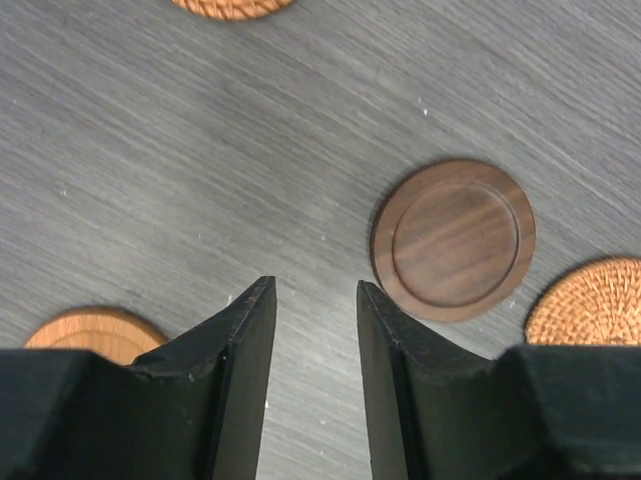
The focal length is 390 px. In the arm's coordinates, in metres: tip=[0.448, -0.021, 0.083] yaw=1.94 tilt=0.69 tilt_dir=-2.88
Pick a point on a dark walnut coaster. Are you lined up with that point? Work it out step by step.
Dark walnut coaster: pixel (453, 237)
Where the gripper would land if lowered straight down: (305, 250)
Offset right in the picture ≈ 0.079 m
Offset up in the picture ≈ 0.008 m
Picture right, in the arm's axes = (cos(yaw), sin(yaw)) = (cos(1.94), sin(1.94)) = (-0.361, 0.933)
Picture up, in the arm's axes = (-sin(yaw), cos(yaw)) = (-0.933, -0.361)
Move = offset right · picture right + offset up · picture up = 0.079 · (-0.361, 0.933) + 0.008 · (-0.933, -0.361) = (-0.036, 0.071) m
Goal = tip + move = (0.448, -0.021) + (-0.036, 0.071) = (0.412, 0.050) m
Length of the move = √((-0.036)² + 0.071²) = 0.080 m
Lined up (within 0.02 m)? 0.080 ≥ 0.02, so no
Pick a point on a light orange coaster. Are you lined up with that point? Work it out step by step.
Light orange coaster: pixel (112, 332)
Where the gripper would land if lowered straight down: (305, 250)
Offset right in the picture ≈ -0.103 m
Offset up in the picture ≈ -0.044 m
Picture right, in the arm's axes = (cos(yaw), sin(yaw)) = (cos(1.94), sin(1.94)) = (-0.361, 0.933)
Picture up, in the arm's axes = (-sin(yaw), cos(yaw)) = (-0.933, -0.361)
Move = offset right · picture right + offset up · picture up = -0.103 · (-0.361, 0.933) + (-0.044) · (-0.933, -0.361) = (0.078, -0.080) m
Goal = tip + move = (0.448, -0.021) + (0.078, -0.080) = (0.526, -0.101) m
Length of the move = √(0.078² + (-0.080)²) = 0.112 m
Lined up (within 0.02 m)? 0.112 ≥ 0.02, so no
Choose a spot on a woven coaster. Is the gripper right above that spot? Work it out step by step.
Woven coaster: pixel (593, 307)
Where the gripper would land if lowered straight down: (305, 250)
Offset right in the picture ≈ 0.165 m
Offset up in the picture ≈ -0.034 m
Picture right, in the arm's axes = (cos(yaw), sin(yaw)) = (cos(1.94), sin(1.94)) = (-0.361, 0.933)
Picture up, in the arm's axes = (-sin(yaw), cos(yaw)) = (-0.933, -0.361)
Move = offset right · picture right + offset up · picture up = 0.165 · (-0.361, 0.933) + (-0.034) · (-0.933, -0.361) = (-0.028, 0.166) m
Goal = tip + move = (0.448, -0.021) + (-0.028, 0.166) = (0.420, 0.145) m
Length of the move = √((-0.028)² + 0.166²) = 0.168 m
Lined up (within 0.02 m)? 0.168 ≥ 0.02, so no
